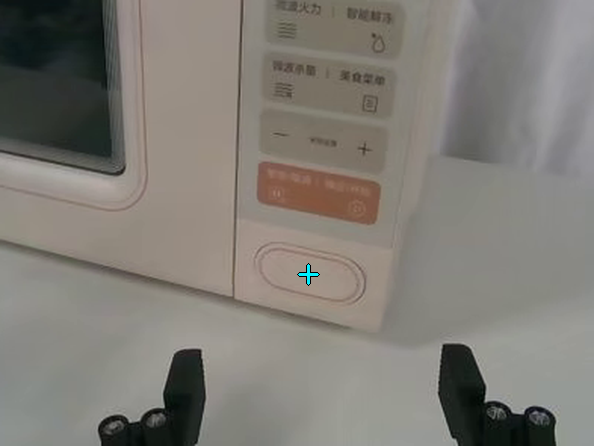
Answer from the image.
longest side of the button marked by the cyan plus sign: 6 centimetres
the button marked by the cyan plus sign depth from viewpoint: 30 centimetres
